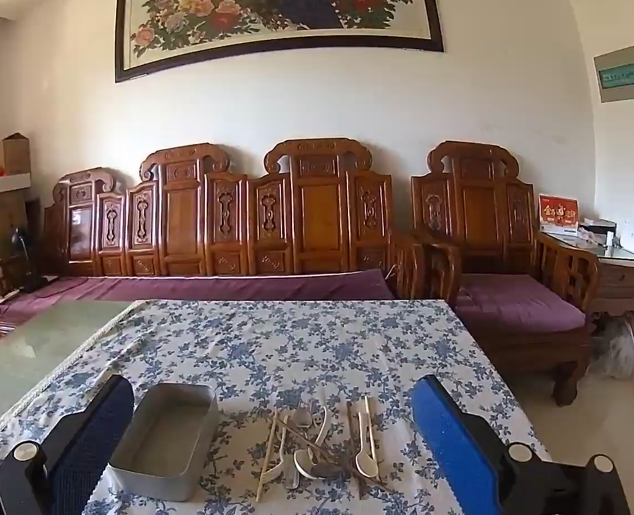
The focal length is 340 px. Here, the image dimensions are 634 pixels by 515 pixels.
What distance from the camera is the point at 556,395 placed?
1.147 m

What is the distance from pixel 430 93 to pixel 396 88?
182 millimetres

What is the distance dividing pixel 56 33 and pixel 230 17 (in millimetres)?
1334

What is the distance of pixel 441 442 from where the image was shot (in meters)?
0.084

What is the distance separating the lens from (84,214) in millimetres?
1729

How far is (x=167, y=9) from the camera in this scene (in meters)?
1.470

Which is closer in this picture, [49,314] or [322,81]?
[49,314]

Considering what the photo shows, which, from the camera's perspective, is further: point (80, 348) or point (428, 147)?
point (428, 147)

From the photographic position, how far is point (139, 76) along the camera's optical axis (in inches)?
62.75

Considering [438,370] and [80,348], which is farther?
[80,348]

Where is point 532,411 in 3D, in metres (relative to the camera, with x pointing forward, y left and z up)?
(1.122, -0.921, -0.606)

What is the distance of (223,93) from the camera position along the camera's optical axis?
5.316 ft

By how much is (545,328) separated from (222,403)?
1.120 m

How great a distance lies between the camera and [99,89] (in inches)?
63.34

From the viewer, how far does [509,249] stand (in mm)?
1590

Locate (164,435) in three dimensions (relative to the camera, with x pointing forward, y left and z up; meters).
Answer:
(0.464, 0.242, -0.288)

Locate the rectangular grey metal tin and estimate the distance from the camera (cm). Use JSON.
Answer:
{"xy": [166, 441], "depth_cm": 44.9}

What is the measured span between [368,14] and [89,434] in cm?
196.1
